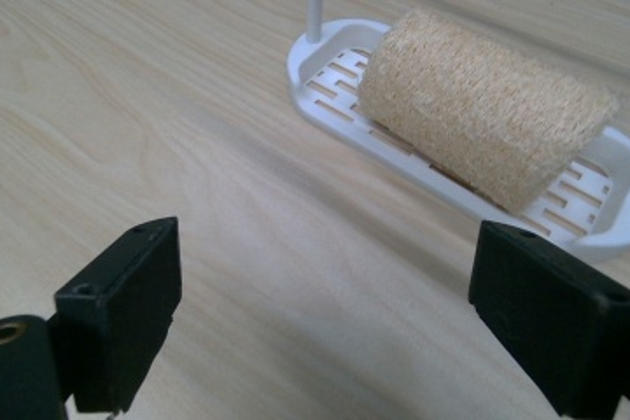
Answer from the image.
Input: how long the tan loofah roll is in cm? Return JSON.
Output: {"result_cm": 7.7}
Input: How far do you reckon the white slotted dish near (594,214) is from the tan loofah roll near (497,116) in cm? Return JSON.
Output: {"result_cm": 7.0}
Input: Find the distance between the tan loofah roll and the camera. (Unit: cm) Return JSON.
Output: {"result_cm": 12.9}
